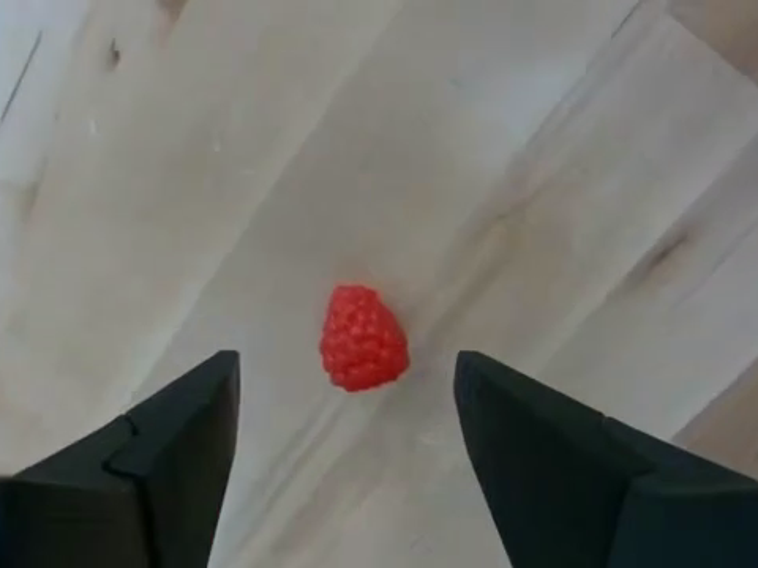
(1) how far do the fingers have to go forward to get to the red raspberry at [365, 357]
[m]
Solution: 0.024 m
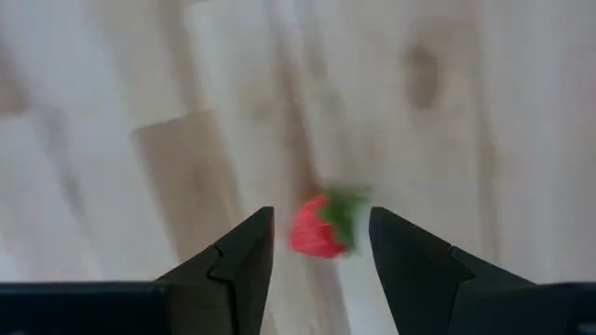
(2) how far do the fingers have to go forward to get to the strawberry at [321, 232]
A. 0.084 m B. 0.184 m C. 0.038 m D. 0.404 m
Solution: C.
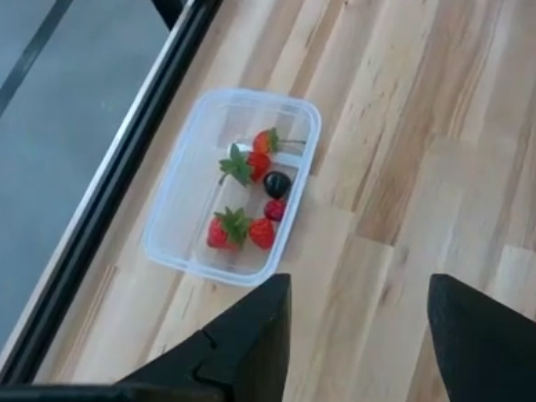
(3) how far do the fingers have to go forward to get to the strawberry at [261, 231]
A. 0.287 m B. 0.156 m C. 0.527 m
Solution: A.
